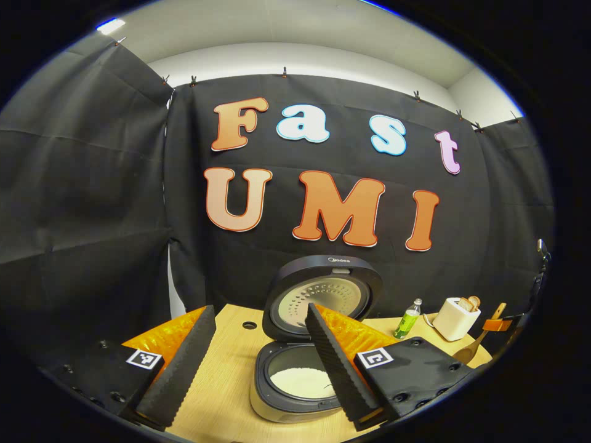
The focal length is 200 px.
Query: Does point column 237, row 245 sit beyond the 200 cm mark from the camera?
Result: No.
Query: Does point column 269, row 86 sit beyond the 190 cm mark from the camera?
Result: No.
Query: Does point column 138, row 211 sit beyond the 30 cm mark from the camera?
Result: Yes.
Query: Does point column 220, row 161 sit beyond the 41 cm mark from the camera?
Result: Yes.
Query: Does point column 165, row 290 sit beyond the 50 cm mark from the camera?
Result: Yes.
Query: Does point column 263, row 111 sit beyond the 60 cm mark from the camera?
Result: Yes.
